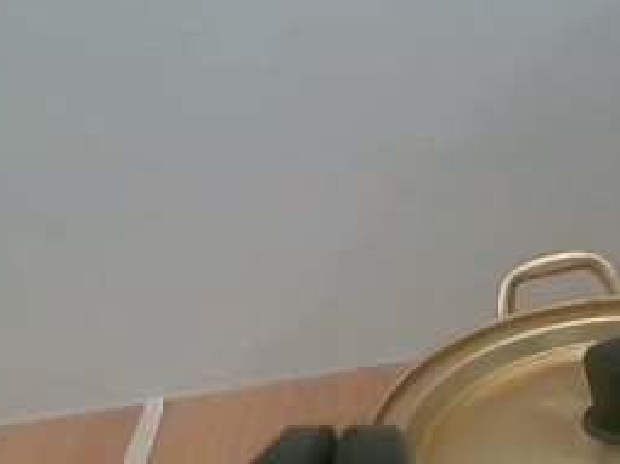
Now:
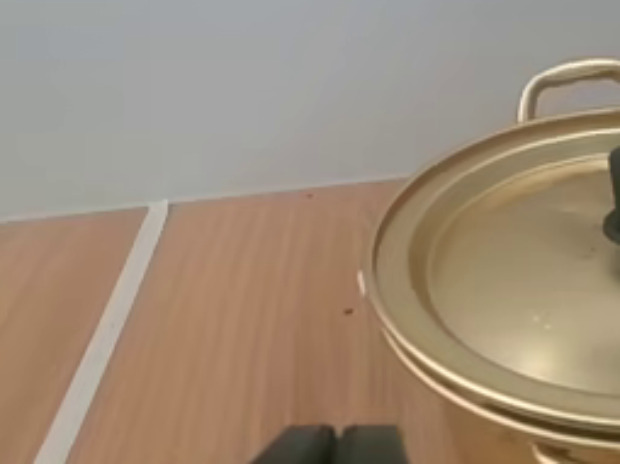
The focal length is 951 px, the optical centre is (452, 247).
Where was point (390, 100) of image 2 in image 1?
[377, 290]
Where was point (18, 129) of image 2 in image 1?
[18, 334]
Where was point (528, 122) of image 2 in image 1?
[508, 316]
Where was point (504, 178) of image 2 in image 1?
[488, 373]
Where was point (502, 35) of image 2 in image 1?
[480, 224]
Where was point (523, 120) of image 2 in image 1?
[503, 314]
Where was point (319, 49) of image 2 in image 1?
[308, 246]
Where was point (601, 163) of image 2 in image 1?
[578, 355]
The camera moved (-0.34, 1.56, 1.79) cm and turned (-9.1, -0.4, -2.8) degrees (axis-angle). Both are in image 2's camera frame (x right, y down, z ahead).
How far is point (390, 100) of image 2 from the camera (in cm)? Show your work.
Match in image 1: (377, 290)
Lens distortion: small
With the camera's turn undone = (377, 290) rotated by (9.1, 0.4, 2.8) degrees = (385, 135)
Parallax in y = 135 - 100 = 35 px
Pixels from centre = 135 - 247 = -112 px
Depth = (focal length * move down - pixels from centre * move ahead) / parallax = (951 * 1.56 - (-112) * 1.79) / 35 = (1483.56 - (-200.48)) / 35 = 1684.04 / 35 = 48.1 cm
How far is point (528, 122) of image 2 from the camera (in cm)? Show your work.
Match in image 1: (508, 316)
Lens distortion: small
With the camera's turn undone = (508, 316) rotated by (9.1, 0.4, 2.8) degrees = (515, 168)
Parallax in y = 168 - 122 = 46 px
Pixels from centre = 168 - 247 = -79 px
Depth = (focal length * move down - pixels from centre * move ahead) / parallax = (951 * 1.56 - (-79) * 1.79) / 46 = (1483.56 - (-141.41)) / 46 = 1624.97 / 46 = 35.3 cm
